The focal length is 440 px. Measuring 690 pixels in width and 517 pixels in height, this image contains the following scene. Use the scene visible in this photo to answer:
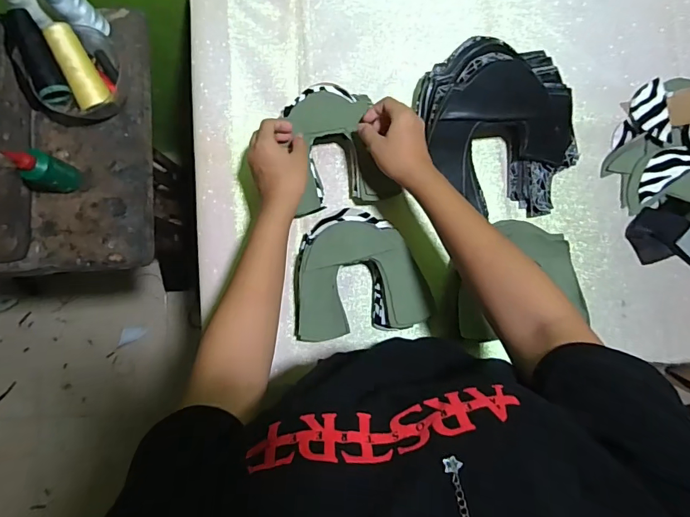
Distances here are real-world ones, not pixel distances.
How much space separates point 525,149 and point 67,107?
0.62m

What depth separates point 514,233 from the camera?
1.826ft

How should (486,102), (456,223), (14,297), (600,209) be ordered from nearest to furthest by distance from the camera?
(456,223) < (486,102) < (600,209) < (14,297)

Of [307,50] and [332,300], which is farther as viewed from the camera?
[307,50]

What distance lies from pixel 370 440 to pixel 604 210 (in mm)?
516

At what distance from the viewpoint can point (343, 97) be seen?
0.57m

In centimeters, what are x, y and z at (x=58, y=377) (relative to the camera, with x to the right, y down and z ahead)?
(-86.6, 36.0, 133.7)

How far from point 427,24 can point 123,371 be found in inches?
49.96

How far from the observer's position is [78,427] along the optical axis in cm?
133.4

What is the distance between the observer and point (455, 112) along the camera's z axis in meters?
0.54

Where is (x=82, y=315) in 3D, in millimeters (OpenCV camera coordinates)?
(-809, 176, 1363)

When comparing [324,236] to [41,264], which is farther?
[41,264]

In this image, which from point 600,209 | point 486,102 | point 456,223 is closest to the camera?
point 456,223

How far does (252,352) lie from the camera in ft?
1.36

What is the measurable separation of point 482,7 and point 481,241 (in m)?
0.41

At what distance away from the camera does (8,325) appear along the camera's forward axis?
4.450 feet

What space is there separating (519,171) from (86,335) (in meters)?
1.32

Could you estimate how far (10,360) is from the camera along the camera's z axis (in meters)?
1.35

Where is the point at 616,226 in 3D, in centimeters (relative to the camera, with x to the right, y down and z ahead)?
(37.1, -4.4, 60.4)

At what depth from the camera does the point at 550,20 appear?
24.99 inches

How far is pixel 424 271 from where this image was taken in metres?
0.59

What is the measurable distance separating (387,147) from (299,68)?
23.6 cm
